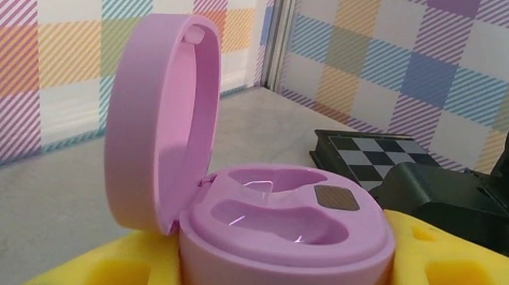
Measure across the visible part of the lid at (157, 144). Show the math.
Real size ≈ 3.6 cm
Opposite edges: (144, 229), (177, 15)
Apparent size = √((177 - 144)² + (229 - 15)²) = 217 px
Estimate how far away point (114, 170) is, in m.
0.06
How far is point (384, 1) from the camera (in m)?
0.82
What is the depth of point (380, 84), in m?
0.85
